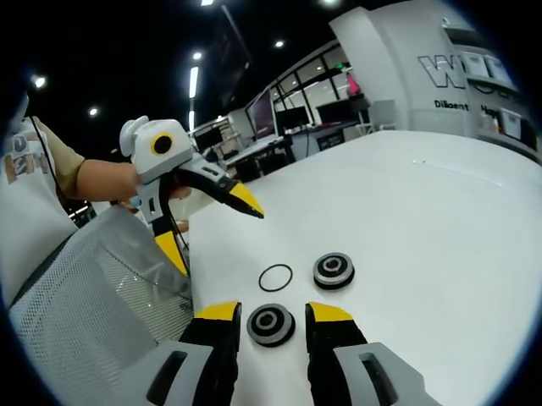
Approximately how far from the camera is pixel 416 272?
0.441 ft

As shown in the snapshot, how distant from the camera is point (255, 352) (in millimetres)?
127

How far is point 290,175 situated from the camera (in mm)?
552

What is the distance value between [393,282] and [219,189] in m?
0.216

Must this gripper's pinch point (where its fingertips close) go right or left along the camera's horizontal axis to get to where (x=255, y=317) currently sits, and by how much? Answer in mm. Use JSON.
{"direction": "left", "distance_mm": 21}

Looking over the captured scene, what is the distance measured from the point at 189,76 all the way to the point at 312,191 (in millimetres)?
2941

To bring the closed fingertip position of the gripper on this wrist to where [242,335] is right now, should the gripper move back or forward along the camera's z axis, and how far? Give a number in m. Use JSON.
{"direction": "forward", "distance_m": 0.023}

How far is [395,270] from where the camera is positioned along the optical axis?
151 millimetres

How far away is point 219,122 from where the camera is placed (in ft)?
12.804

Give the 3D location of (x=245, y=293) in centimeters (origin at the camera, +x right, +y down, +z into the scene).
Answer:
(-3.4, 9.6, 20.1)

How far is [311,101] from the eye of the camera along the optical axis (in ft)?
10.031

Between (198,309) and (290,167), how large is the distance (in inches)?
22.24

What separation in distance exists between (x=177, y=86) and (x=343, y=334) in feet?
11.422

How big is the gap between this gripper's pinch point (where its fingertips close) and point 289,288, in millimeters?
66

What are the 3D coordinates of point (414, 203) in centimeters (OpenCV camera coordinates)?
(22.9, -1.7, 22.4)

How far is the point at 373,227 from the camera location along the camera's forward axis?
0.220 m

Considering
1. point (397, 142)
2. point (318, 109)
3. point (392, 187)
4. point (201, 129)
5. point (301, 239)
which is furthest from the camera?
point (201, 129)

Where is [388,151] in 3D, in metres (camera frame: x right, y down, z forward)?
(0.382, -0.207, 0.481)

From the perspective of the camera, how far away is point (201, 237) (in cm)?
38.4

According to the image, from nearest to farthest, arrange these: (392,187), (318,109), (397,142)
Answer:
(392,187) < (397,142) < (318,109)

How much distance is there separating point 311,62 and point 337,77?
664 millimetres

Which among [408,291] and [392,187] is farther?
[392,187]

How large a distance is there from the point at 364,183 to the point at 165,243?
370 millimetres

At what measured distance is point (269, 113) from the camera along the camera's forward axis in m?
0.669

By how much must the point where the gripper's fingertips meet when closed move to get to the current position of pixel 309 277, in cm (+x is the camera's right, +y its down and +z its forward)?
(3.7, 1.0, 6.5)

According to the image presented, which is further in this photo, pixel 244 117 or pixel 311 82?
pixel 244 117

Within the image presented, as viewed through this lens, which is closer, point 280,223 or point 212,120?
point 280,223
